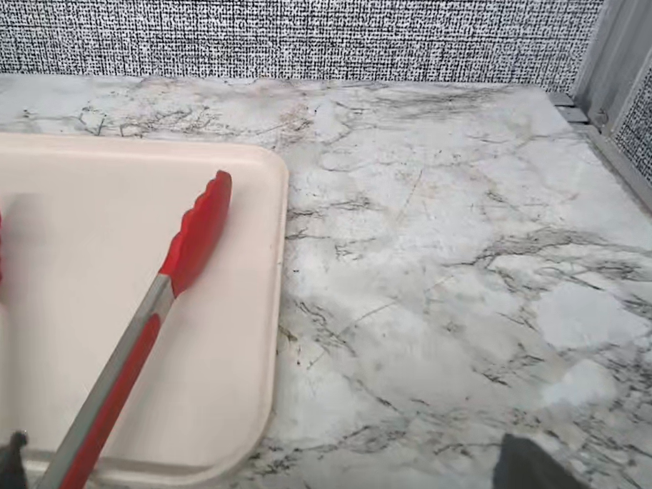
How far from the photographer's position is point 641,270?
0.986 feet

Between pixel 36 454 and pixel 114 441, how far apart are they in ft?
0.102

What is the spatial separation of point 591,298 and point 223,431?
20.6cm

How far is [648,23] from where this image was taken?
1.453 ft

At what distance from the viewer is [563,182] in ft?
1.171

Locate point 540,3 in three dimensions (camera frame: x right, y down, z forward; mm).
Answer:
(193, -208, 457)

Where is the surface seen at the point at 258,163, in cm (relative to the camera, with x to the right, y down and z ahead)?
(-5.1, -5.6, 34.0)

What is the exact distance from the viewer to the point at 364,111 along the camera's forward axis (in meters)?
0.414

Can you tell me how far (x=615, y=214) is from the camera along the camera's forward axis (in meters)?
0.337

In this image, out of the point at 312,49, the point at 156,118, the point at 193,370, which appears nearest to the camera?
the point at 193,370

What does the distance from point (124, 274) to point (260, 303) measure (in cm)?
8.0

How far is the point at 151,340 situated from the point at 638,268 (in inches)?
10.64

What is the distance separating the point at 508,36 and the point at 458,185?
8.23 inches

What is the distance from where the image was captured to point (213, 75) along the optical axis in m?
0.471

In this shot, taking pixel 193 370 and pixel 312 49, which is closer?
pixel 193 370

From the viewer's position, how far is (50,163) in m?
0.327

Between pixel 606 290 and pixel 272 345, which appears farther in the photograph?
pixel 606 290

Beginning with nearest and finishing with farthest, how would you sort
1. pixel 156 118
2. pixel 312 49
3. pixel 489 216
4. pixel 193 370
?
1. pixel 193 370
2. pixel 489 216
3. pixel 156 118
4. pixel 312 49

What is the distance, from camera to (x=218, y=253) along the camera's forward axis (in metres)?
0.277

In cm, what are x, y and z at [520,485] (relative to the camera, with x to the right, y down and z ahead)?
(3.6, 4.3, 10.3)

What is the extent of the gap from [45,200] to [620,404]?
0.334m

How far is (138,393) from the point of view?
21.2 cm
